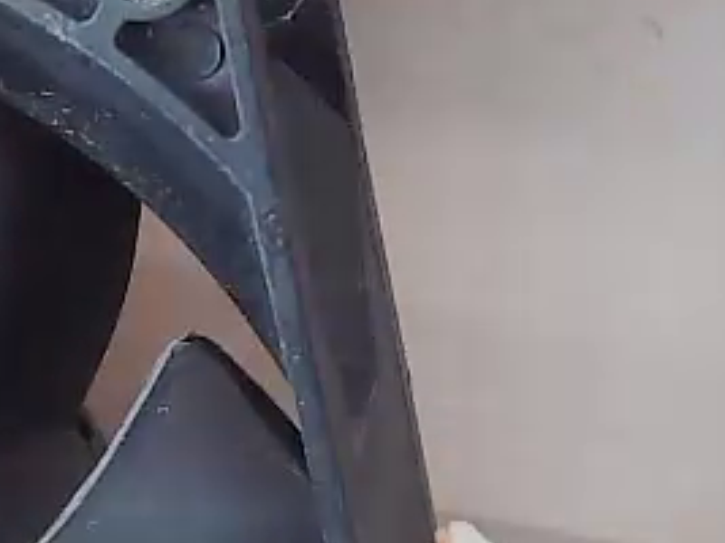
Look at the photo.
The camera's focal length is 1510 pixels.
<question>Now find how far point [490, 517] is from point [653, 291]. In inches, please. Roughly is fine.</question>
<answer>2</answer>
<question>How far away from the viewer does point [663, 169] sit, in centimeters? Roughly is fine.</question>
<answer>24</answer>
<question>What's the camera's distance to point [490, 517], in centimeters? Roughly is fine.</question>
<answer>26</answer>
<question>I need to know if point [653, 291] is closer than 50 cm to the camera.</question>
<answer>yes</answer>
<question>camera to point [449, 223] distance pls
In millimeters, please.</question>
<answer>252</answer>
